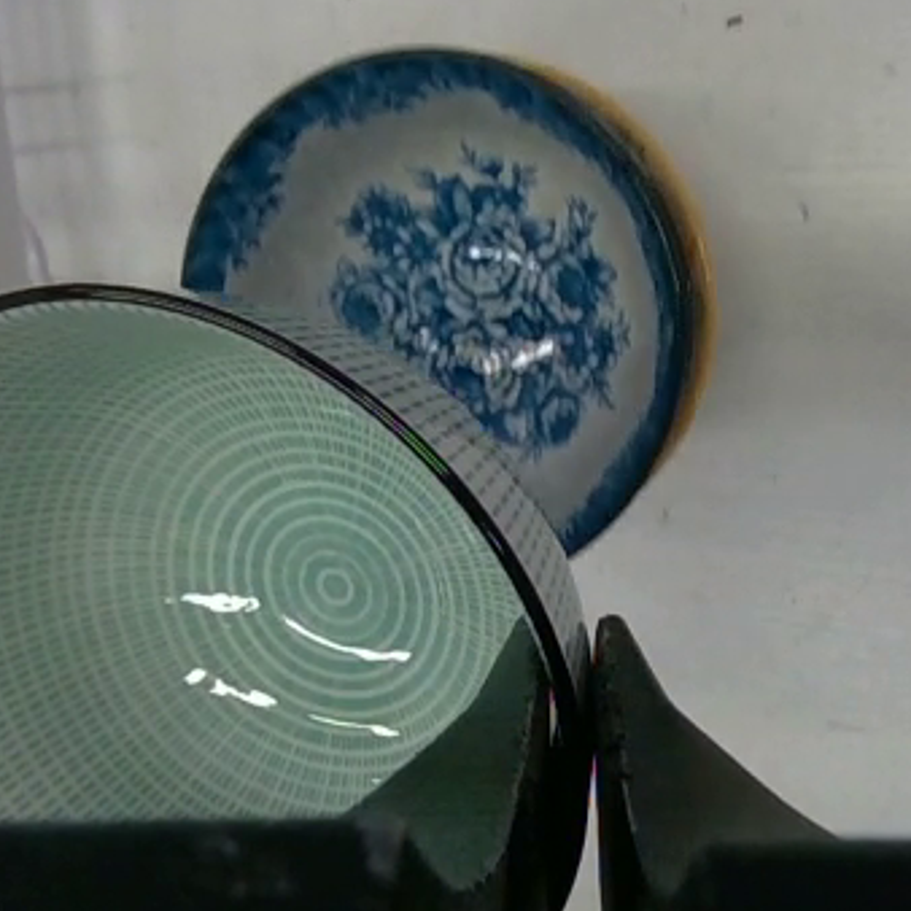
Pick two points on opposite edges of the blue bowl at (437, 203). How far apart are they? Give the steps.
Real span ≈ 11.1 cm
Edges: (265, 111), (680, 396)
Span in pixels = √((680 − 265)² + (396 − 111)²) = 503 px
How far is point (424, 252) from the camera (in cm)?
27.3
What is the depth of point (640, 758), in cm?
9.5
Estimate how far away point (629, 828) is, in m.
0.078
